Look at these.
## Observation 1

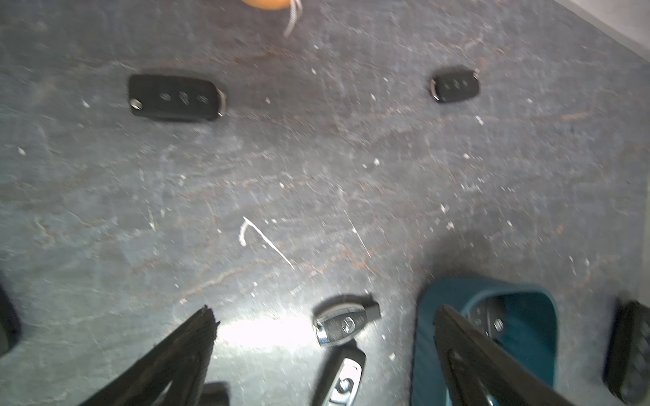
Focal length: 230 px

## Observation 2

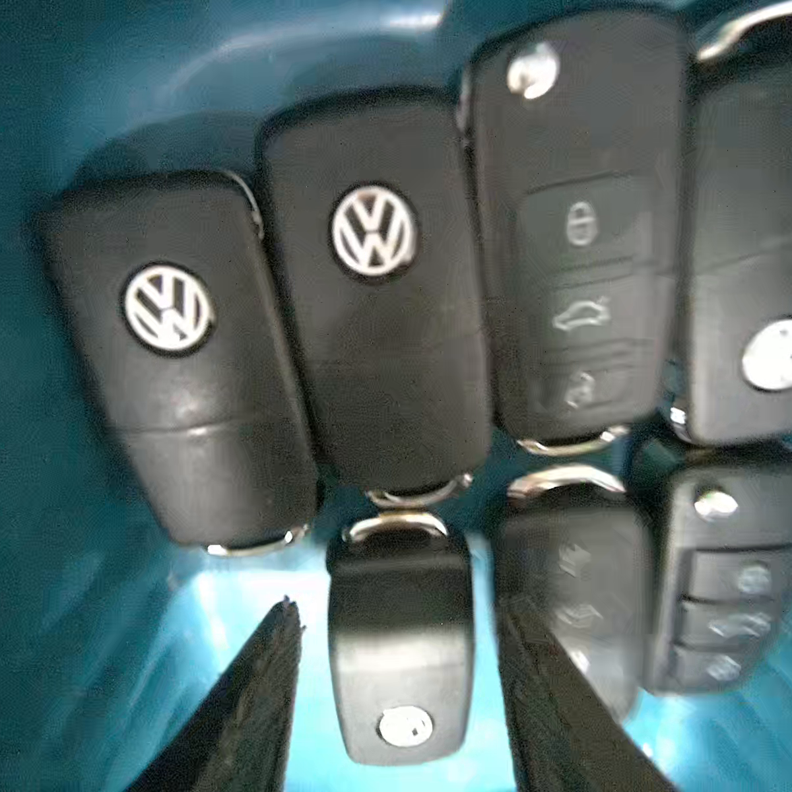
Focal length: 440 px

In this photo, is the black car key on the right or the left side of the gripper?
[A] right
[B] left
[B]

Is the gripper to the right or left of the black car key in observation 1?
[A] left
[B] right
[B]

